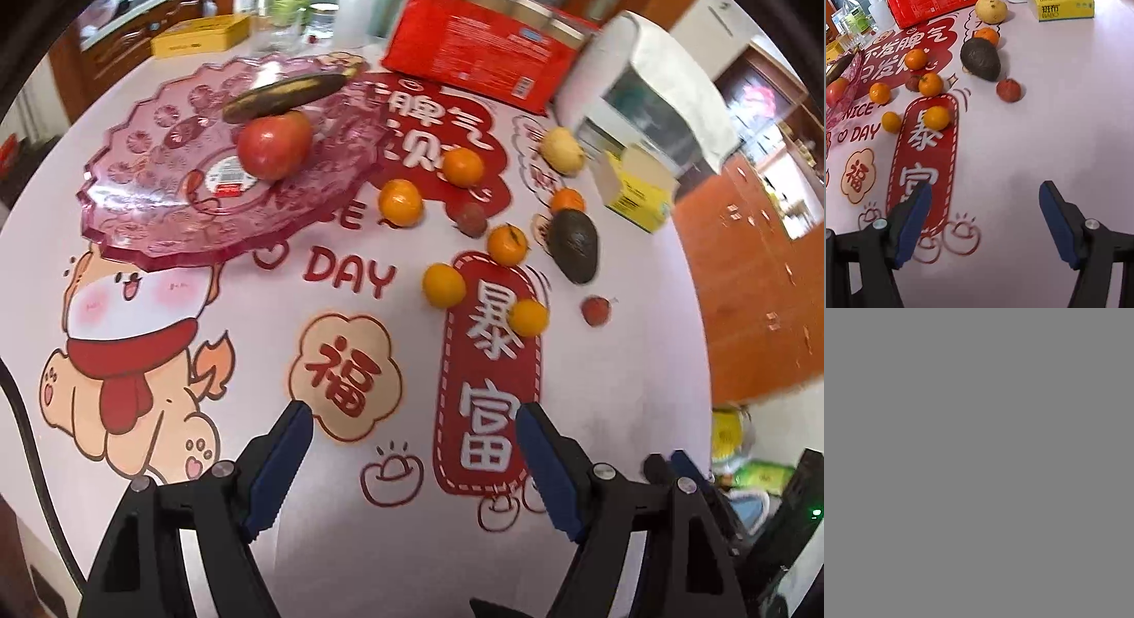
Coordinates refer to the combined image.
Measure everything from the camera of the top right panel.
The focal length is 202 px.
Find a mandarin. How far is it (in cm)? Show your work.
Position in the image: (936, 117)
Opposite edges: (934, 130), (938, 105)
Size in the image = √((938 − 934)² + (130 − 105)²) = 25 px
True size ≈ 3.2 cm
Depth = focal length × true size ÷ size in the image = 202 × 3.2 ÷ 25 = 25.9 cm
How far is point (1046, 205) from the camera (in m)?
0.099
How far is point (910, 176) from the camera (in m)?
0.241
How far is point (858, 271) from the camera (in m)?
0.177
